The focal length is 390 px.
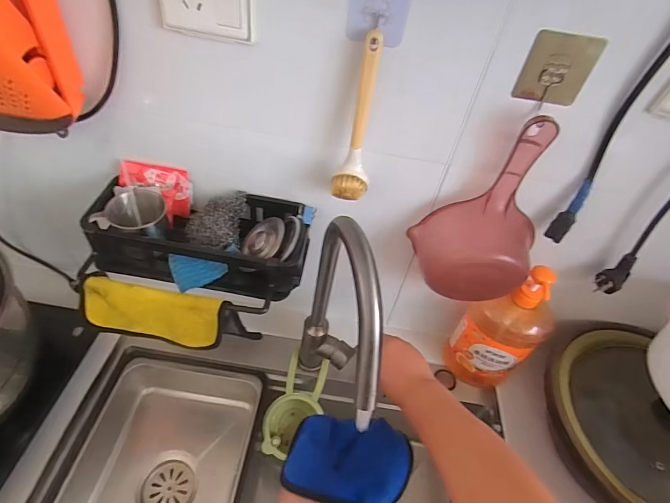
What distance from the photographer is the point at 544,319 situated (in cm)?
57.7

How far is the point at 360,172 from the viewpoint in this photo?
0.480 m

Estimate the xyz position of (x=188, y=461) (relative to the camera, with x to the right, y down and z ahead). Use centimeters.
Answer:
(-24.3, 34.8, 64.8)

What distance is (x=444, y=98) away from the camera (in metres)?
0.450

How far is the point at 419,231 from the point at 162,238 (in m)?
0.353

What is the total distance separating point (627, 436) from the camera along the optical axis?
606mm

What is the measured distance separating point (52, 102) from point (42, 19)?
0.079m

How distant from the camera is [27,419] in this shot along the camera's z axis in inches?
21.73

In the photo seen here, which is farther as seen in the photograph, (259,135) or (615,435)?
(615,435)

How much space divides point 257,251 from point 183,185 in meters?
0.151

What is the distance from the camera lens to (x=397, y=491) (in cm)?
44.6

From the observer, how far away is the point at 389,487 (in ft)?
1.460

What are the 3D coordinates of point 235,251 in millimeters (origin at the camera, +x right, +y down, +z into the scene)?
(-134, 0, 527)

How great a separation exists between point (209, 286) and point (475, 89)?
0.403 meters

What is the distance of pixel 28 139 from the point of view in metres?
0.599

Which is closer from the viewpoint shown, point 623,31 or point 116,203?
point 623,31

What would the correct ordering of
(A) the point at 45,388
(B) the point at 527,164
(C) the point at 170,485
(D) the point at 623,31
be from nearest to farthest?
(D) the point at 623,31 → (B) the point at 527,164 → (A) the point at 45,388 → (C) the point at 170,485

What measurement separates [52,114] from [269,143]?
9.78 inches

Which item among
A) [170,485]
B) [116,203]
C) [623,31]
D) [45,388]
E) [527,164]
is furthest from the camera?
[170,485]

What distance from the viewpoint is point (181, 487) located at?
0.635 m

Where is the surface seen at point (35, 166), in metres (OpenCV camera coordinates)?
(-0.489, -0.138, 0.638)

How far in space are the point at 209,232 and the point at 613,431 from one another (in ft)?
2.288
